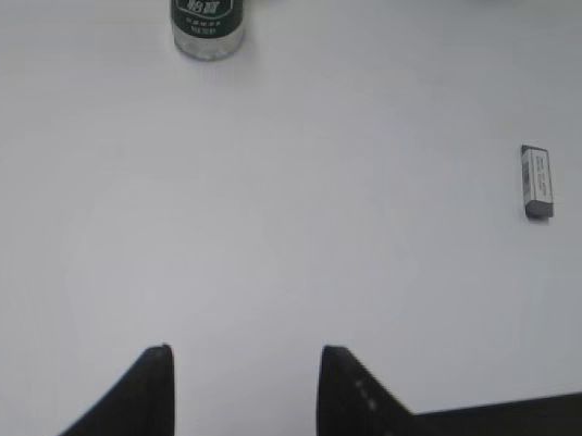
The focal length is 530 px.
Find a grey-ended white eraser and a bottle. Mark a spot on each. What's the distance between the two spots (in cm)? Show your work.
Grey-ended white eraser: pixel (534, 158), depth ≈ 39.3 cm
Bottle: pixel (208, 26), depth ≈ 40.3 cm
Gap in the image plane ≈ 25.8 cm
Depth gap = 40.3 - 39.3 = 1.0 cm
Straight-line distance = sqrt(gap in the image plane^2 + depth gap^2) = sqrt(25.8^2 + 1.0^2) = 25.8 cm
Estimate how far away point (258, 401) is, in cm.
31.6
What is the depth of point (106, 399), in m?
0.09
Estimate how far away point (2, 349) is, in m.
0.32
